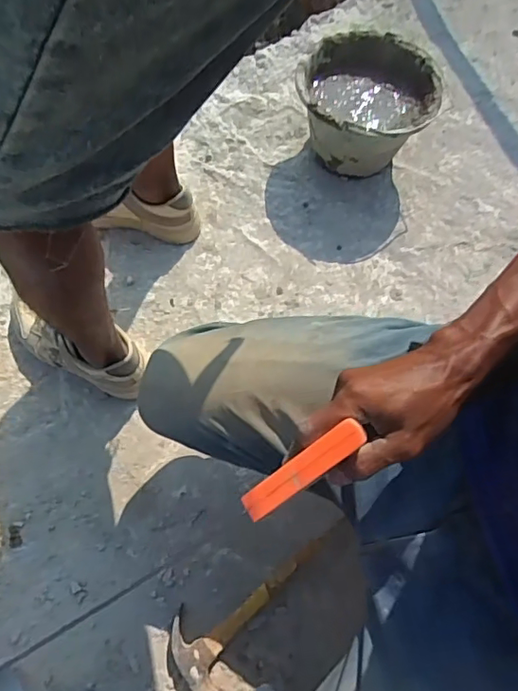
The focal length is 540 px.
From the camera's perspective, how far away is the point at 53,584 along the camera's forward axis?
2.409ft

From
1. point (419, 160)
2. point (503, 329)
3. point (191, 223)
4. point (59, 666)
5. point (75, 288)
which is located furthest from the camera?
point (419, 160)

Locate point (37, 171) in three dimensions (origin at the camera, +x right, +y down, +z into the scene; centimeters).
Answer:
(-15.5, -12.2, 37.5)

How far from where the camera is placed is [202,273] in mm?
931

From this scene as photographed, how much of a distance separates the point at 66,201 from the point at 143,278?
0.524 metres

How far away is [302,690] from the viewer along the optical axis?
0.709 meters

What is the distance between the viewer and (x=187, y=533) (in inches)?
30.28

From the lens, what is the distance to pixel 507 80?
1.119 metres

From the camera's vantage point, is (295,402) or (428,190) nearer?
(295,402)

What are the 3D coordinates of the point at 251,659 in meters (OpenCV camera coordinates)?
(-0.010, 0.410, 0.710)

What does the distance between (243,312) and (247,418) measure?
35.7cm

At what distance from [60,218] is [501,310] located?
363mm

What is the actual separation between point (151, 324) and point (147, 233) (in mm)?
172

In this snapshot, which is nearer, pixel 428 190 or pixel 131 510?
pixel 131 510

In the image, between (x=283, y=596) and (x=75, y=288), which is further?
(x=283, y=596)

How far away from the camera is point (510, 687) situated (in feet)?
1.474

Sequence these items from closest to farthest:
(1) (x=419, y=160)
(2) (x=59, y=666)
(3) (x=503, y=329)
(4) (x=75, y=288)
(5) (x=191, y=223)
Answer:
1. (3) (x=503, y=329)
2. (4) (x=75, y=288)
3. (2) (x=59, y=666)
4. (5) (x=191, y=223)
5. (1) (x=419, y=160)

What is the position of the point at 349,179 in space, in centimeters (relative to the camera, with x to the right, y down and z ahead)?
(17.5, -32.0, 102.8)

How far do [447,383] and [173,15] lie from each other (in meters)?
0.309

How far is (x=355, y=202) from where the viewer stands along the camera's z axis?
1.005 metres

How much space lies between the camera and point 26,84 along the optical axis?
0.296 meters

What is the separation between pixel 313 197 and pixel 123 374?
48.8 cm

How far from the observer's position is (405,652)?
0.485 metres
